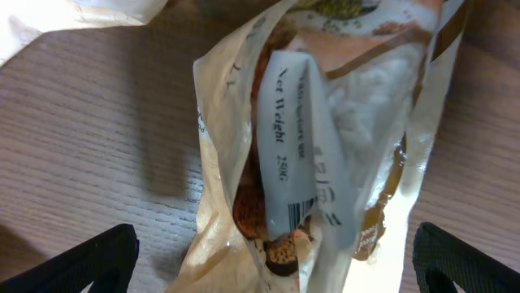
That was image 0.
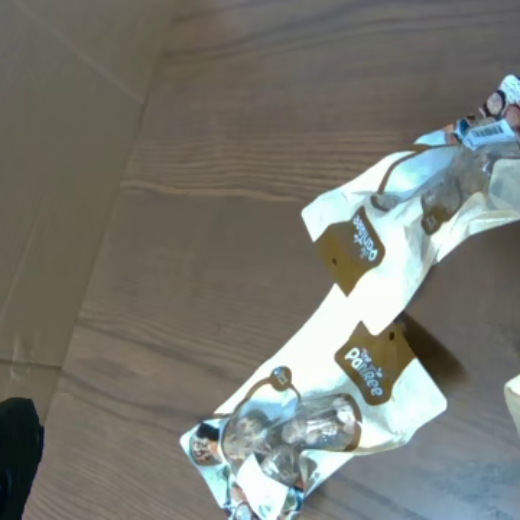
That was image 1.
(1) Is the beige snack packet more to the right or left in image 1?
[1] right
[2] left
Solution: 1
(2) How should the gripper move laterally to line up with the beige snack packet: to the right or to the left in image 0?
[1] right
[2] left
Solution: 1
